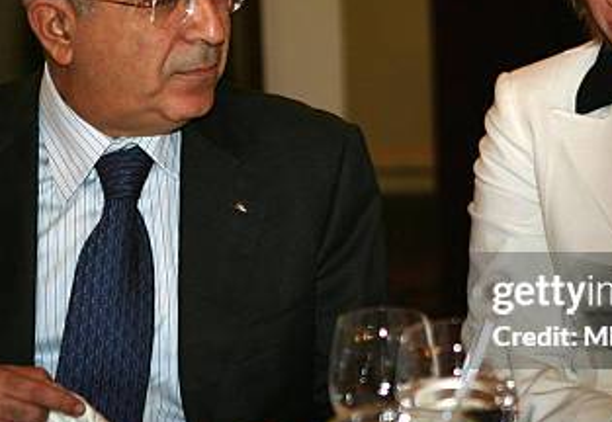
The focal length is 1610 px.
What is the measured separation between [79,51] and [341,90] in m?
2.12

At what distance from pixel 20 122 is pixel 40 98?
4 cm

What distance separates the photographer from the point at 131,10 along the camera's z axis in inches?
74.7

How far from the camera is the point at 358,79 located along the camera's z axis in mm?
6143

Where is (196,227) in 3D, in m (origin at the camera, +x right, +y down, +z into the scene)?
(-0.13, 0.02, 1.92)

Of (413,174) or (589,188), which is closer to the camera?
(589,188)

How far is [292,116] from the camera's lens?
6.62 ft

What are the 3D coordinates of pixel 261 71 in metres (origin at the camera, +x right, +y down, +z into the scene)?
(-0.11, -0.35, 3.98)

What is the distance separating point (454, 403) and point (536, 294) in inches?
29.7

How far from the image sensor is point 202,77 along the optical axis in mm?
1883

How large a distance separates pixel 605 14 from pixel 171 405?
2.35 ft

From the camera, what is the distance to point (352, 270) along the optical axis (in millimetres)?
1978

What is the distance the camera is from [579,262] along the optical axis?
2.01m

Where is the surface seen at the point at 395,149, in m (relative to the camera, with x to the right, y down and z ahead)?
(0.35, -0.24, 6.21)

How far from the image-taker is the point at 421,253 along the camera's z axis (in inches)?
215

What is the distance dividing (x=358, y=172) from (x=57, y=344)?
1.38 feet

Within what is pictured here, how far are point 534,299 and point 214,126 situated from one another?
451 millimetres

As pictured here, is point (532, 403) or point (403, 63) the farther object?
point (403, 63)

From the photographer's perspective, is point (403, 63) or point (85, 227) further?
point (403, 63)

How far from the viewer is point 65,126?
1.96 m

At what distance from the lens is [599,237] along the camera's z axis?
6.64 feet
